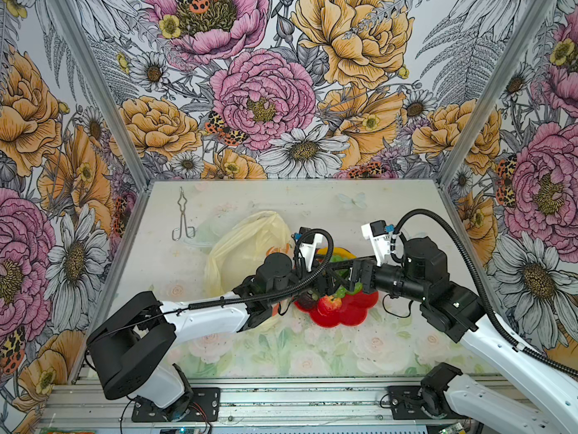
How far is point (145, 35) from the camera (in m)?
0.867
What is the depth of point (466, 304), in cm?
53.0
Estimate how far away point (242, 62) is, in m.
0.924
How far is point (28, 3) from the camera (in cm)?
70.7
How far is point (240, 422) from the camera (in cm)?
73.4
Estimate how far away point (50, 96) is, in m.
0.777
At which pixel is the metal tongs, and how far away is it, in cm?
(182, 201), 117.9 cm
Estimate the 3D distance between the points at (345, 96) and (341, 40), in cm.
17.1
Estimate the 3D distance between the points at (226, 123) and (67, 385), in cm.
88.2
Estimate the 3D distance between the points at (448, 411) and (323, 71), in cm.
91.3
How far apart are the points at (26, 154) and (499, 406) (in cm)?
107.1
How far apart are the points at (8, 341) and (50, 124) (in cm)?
49.7
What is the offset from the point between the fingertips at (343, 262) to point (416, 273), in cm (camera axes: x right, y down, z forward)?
9.3, -1.3, -19.0
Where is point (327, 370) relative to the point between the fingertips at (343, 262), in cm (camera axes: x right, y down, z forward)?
-3.0, 28.3, 5.4
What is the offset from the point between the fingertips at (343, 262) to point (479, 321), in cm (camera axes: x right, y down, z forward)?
16.9, 5.3, -24.7
